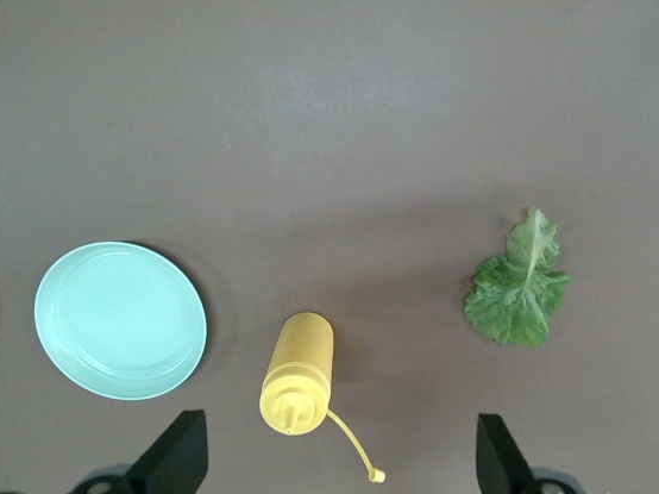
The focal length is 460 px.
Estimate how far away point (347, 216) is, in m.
0.541
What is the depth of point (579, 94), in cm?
51.5
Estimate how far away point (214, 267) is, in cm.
55.1
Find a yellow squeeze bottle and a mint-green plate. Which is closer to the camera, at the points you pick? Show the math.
Yellow squeeze bottle: at (295, 395), depth: about 40.4 cm
Mint-green plate: at (120, 321), depth: about 55.6 cm
Compare the depths: 40.4 < 55.6
Closer: yellow squeeze bottle
